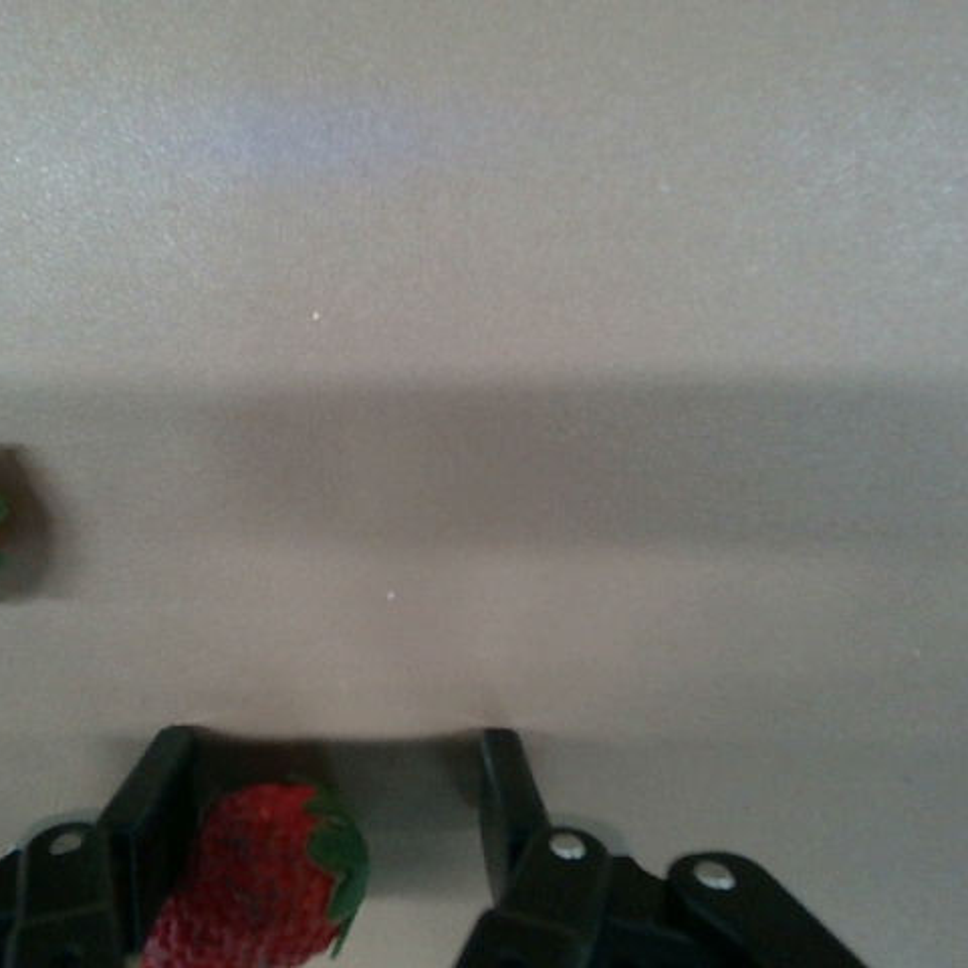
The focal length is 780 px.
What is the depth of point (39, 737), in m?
0.151
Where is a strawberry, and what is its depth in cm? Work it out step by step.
Pixel: (257, 888)
Edge pixels: (184, 875), (366, 875)
Size in the image = 366 − 184 = 182 px
Real size ≈ 3.2 cm
Distance from the camera = focal length × real size ÷ size in the image = 780 × 3.2 ÷ 182 = 13.7 cm
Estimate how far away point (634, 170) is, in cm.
12.6
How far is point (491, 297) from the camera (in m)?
0.131
